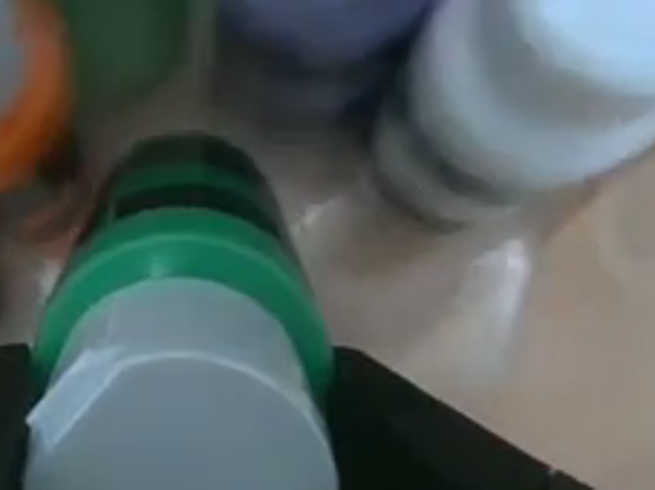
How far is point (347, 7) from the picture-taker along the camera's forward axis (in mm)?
121

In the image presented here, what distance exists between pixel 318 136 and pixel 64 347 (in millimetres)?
110

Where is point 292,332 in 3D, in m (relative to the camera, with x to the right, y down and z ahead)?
(-0.004, 0.009, 0.099)

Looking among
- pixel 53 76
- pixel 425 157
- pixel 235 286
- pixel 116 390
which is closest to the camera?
pixel 116 390

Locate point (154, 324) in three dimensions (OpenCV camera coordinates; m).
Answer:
(-0.016, 0.007, 0.083)

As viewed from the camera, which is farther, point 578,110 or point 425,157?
point 425,157

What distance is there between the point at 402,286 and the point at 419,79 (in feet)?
0.267

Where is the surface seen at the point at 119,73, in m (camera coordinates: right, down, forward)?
(-0.040, -0.033, 0.178)

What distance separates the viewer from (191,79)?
20.3cm

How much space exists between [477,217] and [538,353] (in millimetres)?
43

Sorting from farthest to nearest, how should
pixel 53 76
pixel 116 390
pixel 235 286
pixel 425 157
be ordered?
1. pixel 425 157
2. pixel 53 76
3. pixel 235 286
4. pixel 116 390

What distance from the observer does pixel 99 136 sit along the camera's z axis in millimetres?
198

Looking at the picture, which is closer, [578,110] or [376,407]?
[376,407]

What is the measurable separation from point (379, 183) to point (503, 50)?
0.273ft

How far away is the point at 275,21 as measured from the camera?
12.5 centimetres

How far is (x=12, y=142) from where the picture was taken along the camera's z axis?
11.9 cm

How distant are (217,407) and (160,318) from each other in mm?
11

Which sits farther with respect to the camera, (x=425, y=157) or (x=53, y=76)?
(x=425, y=157)

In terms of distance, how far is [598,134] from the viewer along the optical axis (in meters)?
0.119

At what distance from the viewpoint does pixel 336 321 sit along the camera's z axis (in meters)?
0.202

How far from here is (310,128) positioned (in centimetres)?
18.3

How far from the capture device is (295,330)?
9.9 cm

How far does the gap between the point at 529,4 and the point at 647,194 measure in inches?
4.70
